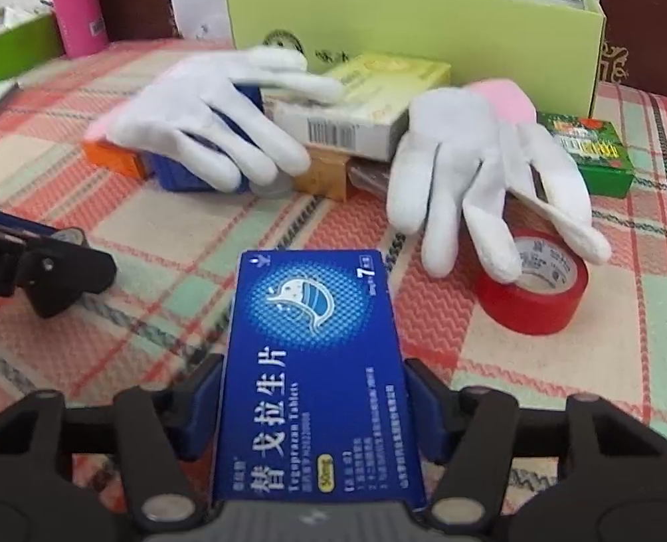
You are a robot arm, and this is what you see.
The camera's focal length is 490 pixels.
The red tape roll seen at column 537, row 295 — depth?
183 mm

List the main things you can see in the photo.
There is a blue medicine box, white gloves, a red roll of tape, several other boxes, a pink object and a plaid cloth, with black gripper jaws at the bottom.

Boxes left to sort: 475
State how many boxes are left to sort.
475 boxes

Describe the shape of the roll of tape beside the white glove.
Round, like a ring

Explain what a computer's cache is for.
A cache keeps frequently used data close at hand so the computer can get to it faster.

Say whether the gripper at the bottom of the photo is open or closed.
The gripper is partly open, with its jaws on either side of a blue box.

